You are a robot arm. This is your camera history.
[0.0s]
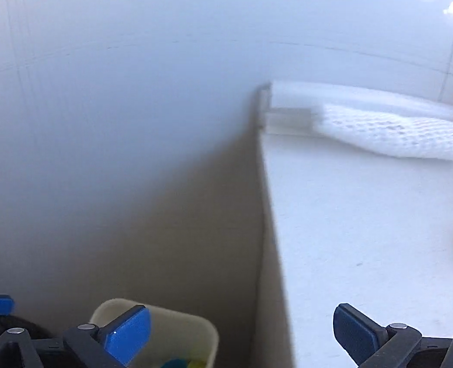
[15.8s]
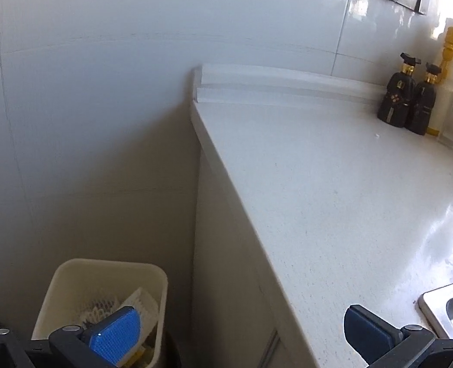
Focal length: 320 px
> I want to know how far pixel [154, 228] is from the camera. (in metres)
0.658 m
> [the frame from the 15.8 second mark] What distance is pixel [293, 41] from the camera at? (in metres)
0.522 m
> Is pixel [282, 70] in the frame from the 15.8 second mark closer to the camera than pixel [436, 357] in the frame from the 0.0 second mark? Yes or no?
no
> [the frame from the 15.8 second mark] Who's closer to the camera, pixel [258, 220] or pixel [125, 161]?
pixel [258, 220]
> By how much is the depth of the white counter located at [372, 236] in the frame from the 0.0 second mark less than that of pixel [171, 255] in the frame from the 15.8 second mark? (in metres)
0.461 m
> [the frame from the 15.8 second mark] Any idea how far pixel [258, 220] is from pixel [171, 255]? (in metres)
0.481 m
